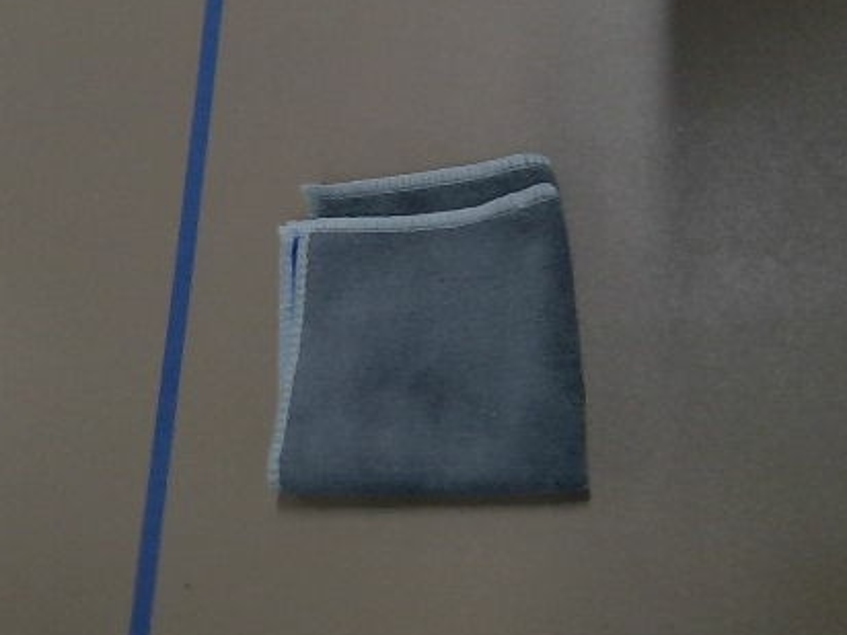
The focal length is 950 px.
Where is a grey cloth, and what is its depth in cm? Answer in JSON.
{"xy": [428, 325], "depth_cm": 37.6}
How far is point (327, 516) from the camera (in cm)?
37.9
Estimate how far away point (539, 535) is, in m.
0.348
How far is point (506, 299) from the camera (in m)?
0.367
